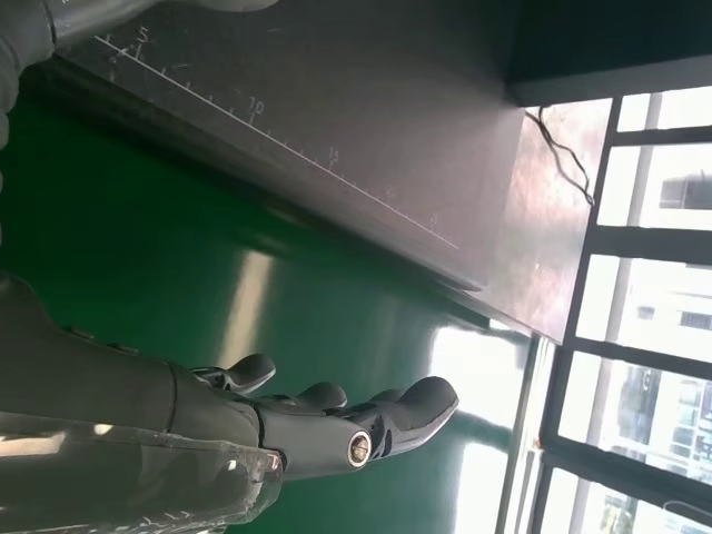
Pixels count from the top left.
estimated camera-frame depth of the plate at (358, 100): 22.3 cm
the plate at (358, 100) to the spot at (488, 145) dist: 13.9 cm
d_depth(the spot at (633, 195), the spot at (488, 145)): 239.9 cm
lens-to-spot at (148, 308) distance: 21.6 cm
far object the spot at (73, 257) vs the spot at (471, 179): the spot at (471, 179)
